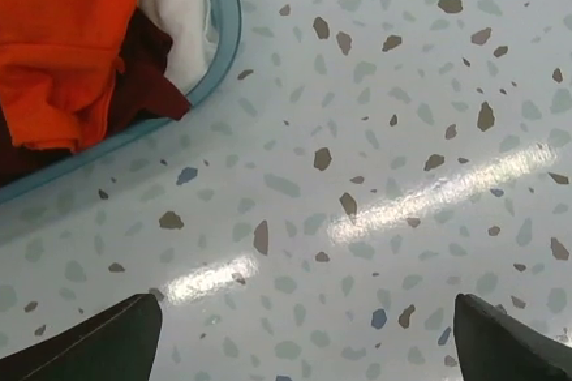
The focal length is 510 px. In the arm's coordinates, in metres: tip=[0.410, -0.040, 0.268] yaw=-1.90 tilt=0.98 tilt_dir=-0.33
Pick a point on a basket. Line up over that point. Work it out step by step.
Basket: at (229, 26)
Going straight down, the gripper lands at: (318, 295)
Gap right in the picture ≈ -0.060 m
Gap up in the picture ≈ 0.180 m
Picture right, in the arm's axes = (cos(yaw), sin(yaw)) = (cos(-1.90), sin(-1.90)) = (-0.323, -0.946)
Picture up, in the arm's axes = (-sin(yaw), cos(yaw)) = (0.946, -0.323)
Move = gap right * picture right + gap up * picture up = -0.060 * (-0.323, -0.946) + 0.180 * (0.946, -0.323) = (0.190, -0.001) m
Target = tip + move = (0.410, -0.040) + (0.190, -0.001) = (0.600, -0.041) m
Distance to move = sqrt(0.190^2 + (-0.001)^2) = 0.190 m
Lined up to begin with (within 0.02 m)? 0.190 >= 0.02, so no
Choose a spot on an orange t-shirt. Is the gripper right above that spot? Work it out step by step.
Orange t-shirt: at (39, 8)
Going straight down, the gripper lands at: (318, 295)
Gap right in the picture ≈ -0.156 m
Gap up in the picture ≈ 0.161 m
Picture right, in the arm's axes = (cos(yaw), sin(yaw)) = (cos(-1.90), sin(-1.90)) = (-0.323, -0.946)
Picture up, in the arm's axes = (-sin(yaw), cos(yaw)) = (0.946, -0.323)
Move = gap right * picture right + gap up * picture up = -0.156 * (-0.323, -0.946) + 0.161 * (0.946, -0.323) = (0.203, 0.096) m
Target = tip + move = (0.410, -0.040) + (0.203, 0.096) = (0.613, 0.056) m
Distance to move = sqrt(0.203^2 + 0.096^2) = 0.225 m
Lined up (within 0.02 m)? 0.225 >= 0.02, so no
